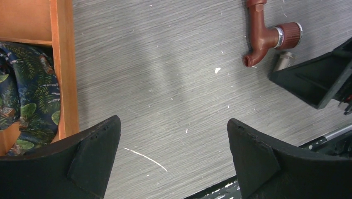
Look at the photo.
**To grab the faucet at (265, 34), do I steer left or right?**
It's right for the faucet at (265, 34).

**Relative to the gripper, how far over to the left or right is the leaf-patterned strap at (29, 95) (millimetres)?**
Just about 132 millimetres to the left.

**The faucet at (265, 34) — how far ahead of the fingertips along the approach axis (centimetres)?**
Looks like 15.4 centimetres.

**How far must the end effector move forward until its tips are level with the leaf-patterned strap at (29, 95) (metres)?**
0.026 metres or so.

